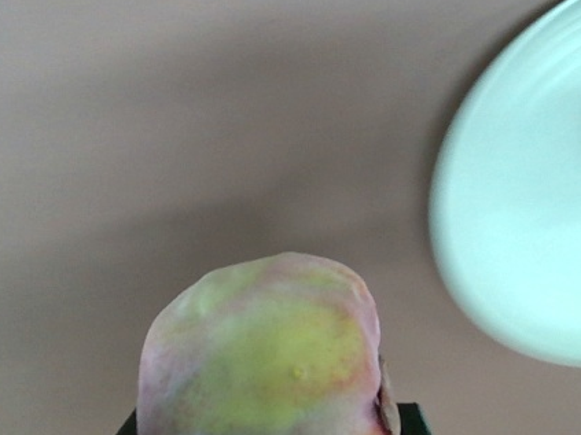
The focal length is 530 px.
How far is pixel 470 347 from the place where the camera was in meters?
0.342

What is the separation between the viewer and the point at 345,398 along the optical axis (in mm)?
107

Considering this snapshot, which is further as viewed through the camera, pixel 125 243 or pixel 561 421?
pixel 561 421

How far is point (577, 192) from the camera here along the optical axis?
0.281 meters

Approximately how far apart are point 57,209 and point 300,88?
0.160m

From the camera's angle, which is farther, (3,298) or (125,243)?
(3,298)

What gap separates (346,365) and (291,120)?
7.62 inches

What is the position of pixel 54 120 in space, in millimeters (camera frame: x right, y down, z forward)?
(-127, -53, 293)

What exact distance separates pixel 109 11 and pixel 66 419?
0.291 metres

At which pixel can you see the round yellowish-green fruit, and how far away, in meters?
(271, 401), 0.103 meters

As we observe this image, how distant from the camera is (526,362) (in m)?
0.344

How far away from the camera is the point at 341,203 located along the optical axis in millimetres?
303

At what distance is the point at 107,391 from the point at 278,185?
203 millimetres

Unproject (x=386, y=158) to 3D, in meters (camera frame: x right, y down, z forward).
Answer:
(0.053, -0.032, 0.290)

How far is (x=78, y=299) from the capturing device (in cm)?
34.5

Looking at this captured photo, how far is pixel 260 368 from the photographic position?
0.348 ft

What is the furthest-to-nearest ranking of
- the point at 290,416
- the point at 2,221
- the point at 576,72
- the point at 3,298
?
the point at 3,298, the point at 2,221, the point at 576,72, the point at 290,416

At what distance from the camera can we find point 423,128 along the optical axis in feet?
0.922
